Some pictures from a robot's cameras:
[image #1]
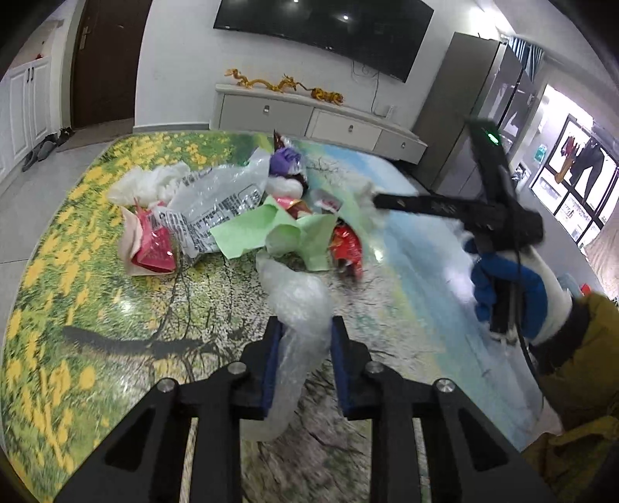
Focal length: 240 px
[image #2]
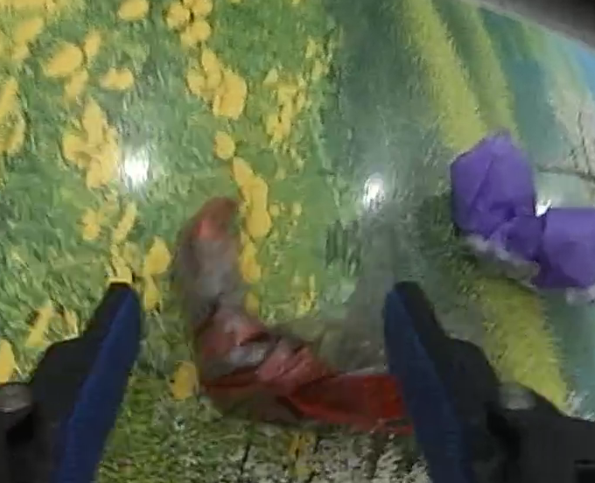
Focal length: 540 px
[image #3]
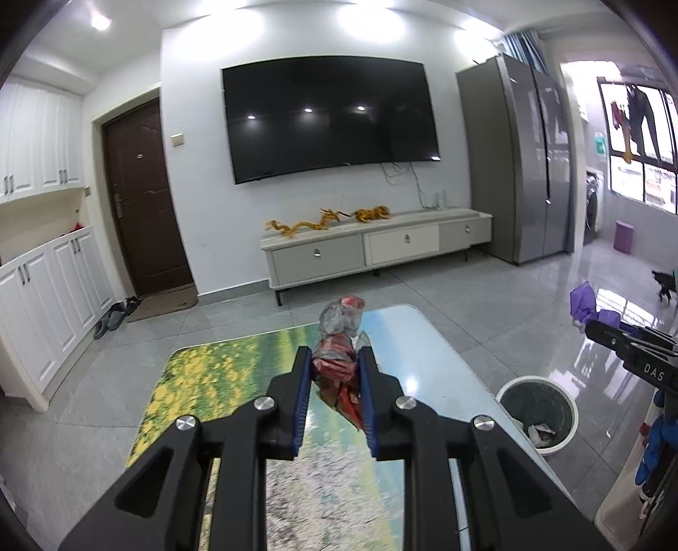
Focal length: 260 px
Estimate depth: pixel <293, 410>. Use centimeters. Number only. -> 7.6
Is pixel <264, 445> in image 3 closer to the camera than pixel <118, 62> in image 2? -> yes
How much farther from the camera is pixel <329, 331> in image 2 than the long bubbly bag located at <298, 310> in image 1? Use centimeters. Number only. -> 4.3
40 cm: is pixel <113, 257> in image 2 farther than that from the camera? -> no
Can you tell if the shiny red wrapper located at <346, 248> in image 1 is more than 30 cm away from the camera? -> no
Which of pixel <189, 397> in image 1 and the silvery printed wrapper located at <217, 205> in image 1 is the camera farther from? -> silvery printed wrapper located at <217, 205> in image 1
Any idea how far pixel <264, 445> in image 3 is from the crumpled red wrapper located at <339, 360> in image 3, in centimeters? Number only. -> 5.2
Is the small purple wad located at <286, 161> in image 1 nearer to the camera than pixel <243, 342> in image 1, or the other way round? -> pixel <243, 342> in image 1
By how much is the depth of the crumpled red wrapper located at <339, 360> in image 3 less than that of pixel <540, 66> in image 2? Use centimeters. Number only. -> 17.3
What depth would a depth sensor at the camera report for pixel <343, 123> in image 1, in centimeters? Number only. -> 147.3
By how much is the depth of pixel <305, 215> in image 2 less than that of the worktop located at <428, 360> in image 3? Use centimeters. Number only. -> 23.6
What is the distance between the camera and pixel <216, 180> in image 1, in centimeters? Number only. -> 18.7
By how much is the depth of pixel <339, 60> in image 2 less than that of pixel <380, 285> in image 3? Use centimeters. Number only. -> 153.1
